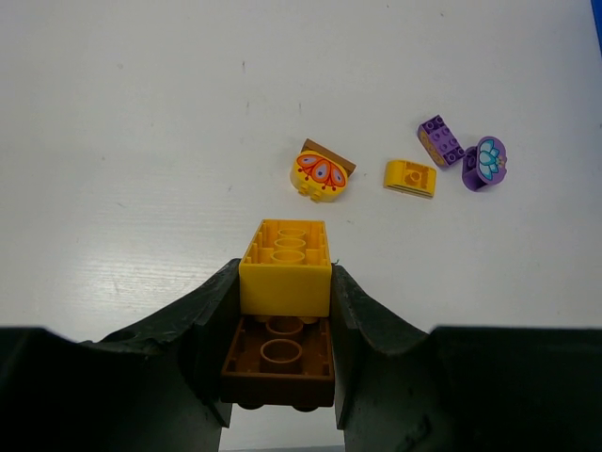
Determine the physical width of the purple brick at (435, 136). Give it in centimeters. 3.6
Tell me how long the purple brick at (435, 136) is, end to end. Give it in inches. 2.5
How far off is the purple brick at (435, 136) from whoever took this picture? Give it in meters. 0.453
